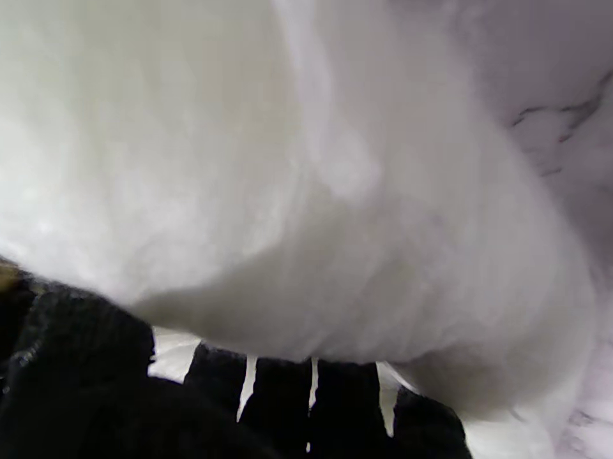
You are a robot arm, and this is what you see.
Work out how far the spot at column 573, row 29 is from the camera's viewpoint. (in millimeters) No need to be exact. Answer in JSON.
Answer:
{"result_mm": 98}
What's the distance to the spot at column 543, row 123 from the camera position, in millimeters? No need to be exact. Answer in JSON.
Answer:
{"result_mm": 113}
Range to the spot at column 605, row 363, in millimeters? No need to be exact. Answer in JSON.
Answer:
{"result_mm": 151}
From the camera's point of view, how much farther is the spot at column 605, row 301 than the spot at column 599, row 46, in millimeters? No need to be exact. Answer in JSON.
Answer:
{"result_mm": 38}
